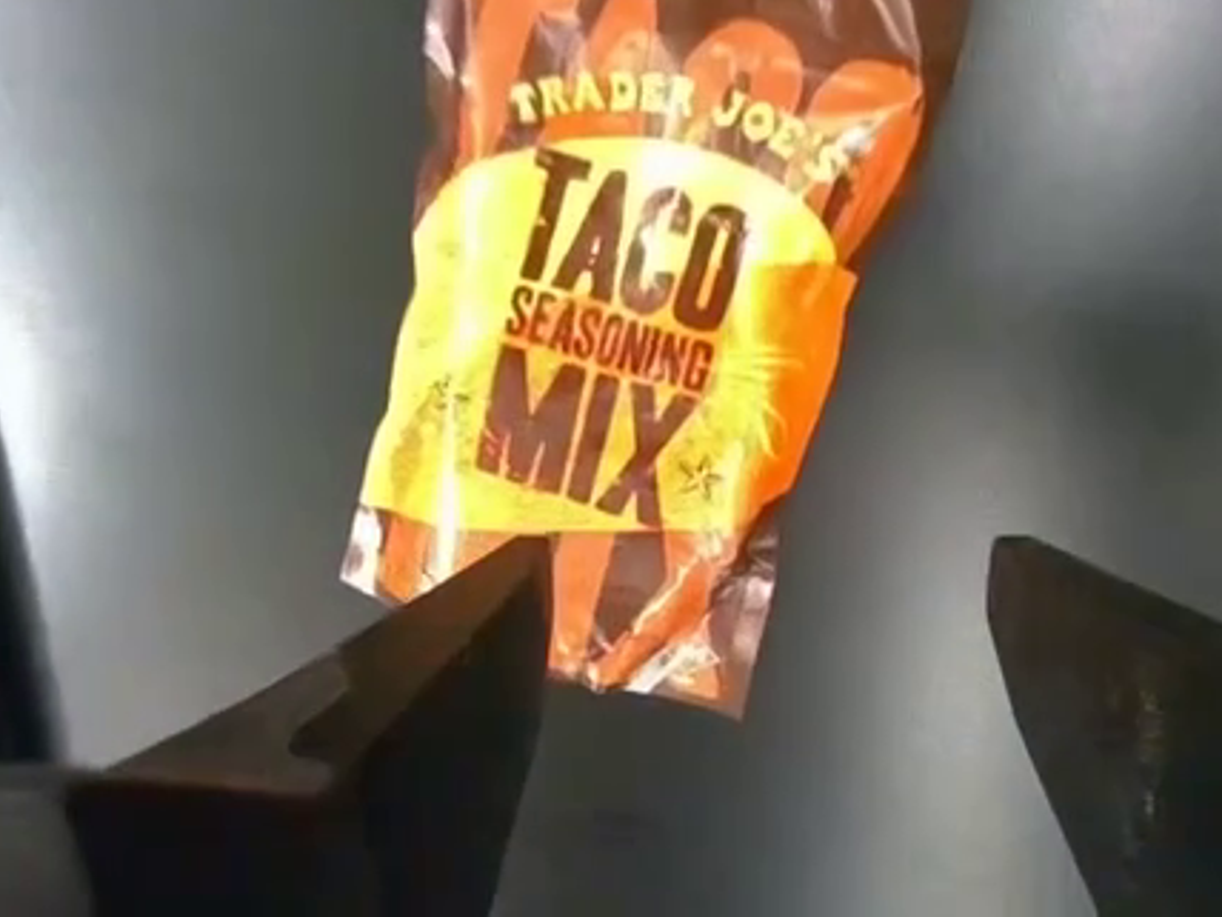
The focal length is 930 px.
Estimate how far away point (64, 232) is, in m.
0.164
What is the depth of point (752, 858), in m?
0.195
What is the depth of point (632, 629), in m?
0.157
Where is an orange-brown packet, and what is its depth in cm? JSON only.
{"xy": [692, 58], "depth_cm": 13.0}
